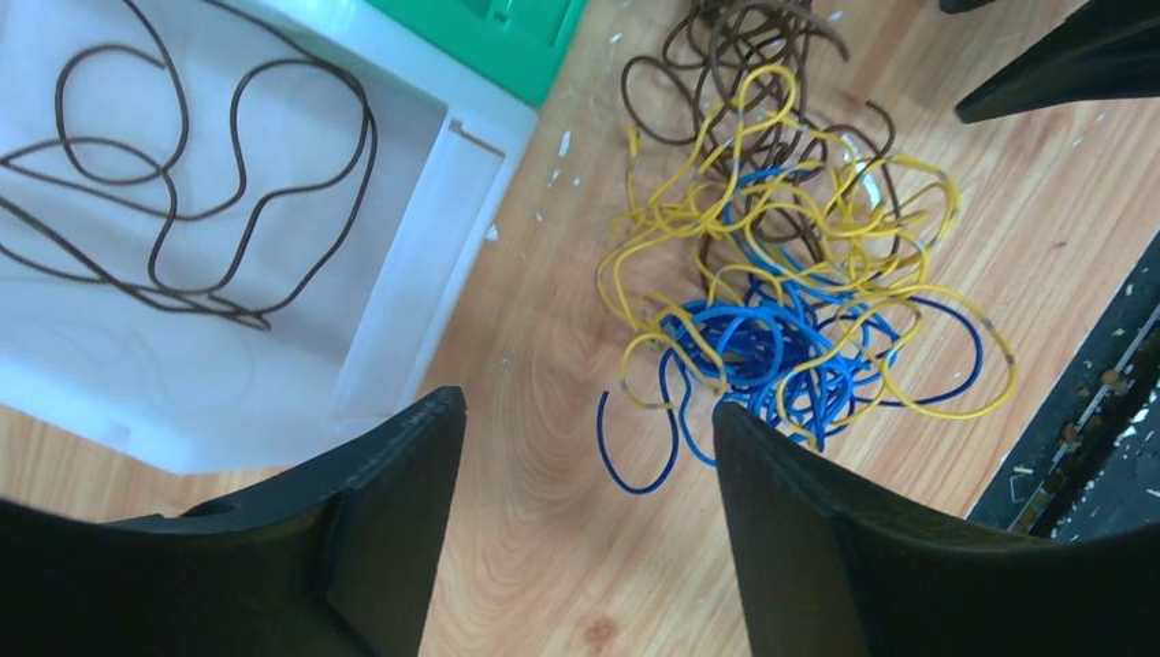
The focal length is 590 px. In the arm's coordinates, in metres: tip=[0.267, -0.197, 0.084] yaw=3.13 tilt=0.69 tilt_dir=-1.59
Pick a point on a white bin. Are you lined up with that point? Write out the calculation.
White bin: pixel (199, 393)
Going straight down, the gripper lands at: (589, 348)
Gap right in the image: about -0.105 m
Gap up in the image: about 0.000 m
Image right, in the arm's axes = (cos(yaw), sin(yaw)) = (cos(3.13), sin(3.13)) = (-1.000, 0.012)
Image up, in the arm's axes = (-sin(yaw), cos(yaw)) = (-0.012, -1.000)
Move = gap right * image right + gap up * image up = -0.105 * (-1.000, 0.012) + 0.000 * (-0.012, -1.000) = (0.105, -0.001) m
New position = tip + move = (0.267, -0.197) + (0.105, -0.001) = (0.372, -0.198) m
Distance to move = sqrt(0.105^2 + (-0.001)^2) = 0.105 m
Lined up (within 0.02 m)? 0.105 >= 0.02, so no
